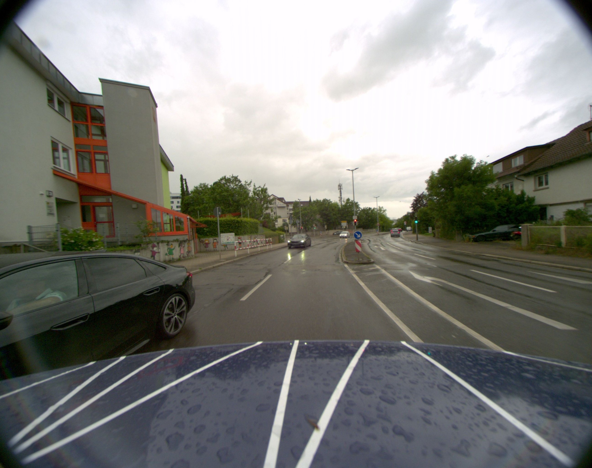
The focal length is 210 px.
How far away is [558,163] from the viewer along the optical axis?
16.4m

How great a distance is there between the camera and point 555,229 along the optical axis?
11.7 m

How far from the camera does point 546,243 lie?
1128 cm

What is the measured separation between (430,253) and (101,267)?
1555 cm

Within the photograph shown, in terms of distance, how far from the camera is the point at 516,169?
2034cm

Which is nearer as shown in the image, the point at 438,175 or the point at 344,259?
the point at 344,259

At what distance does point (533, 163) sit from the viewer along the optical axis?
63.1ft

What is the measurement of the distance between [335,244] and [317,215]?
5012 cm

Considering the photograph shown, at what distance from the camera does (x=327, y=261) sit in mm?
11604

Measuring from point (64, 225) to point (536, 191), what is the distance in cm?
3635

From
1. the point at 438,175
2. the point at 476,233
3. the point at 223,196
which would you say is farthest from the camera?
the point at 223,196

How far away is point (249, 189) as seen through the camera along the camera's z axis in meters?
46.6

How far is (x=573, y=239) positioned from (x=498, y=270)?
241 inches

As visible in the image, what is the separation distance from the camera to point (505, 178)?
22574 mm

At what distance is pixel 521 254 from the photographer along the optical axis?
10.7m

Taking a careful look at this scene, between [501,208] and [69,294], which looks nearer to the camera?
[69,294]

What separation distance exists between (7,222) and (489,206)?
31327mm

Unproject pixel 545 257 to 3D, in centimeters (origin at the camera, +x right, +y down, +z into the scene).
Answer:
(1135, 96, 949)

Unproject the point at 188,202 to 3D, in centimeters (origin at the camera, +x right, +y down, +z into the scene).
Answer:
(-2609, -823, 5011)

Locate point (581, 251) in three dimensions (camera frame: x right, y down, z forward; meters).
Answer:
(12.85, 0.66, 9.39)

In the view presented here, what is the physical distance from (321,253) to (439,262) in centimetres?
768

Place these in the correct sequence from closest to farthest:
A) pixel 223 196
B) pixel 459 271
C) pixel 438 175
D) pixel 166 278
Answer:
pixel 166 278 → pixel 459 271 → pixel 438 175 → pixel 223 196

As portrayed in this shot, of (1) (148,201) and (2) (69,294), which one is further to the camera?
(1) (148,201)
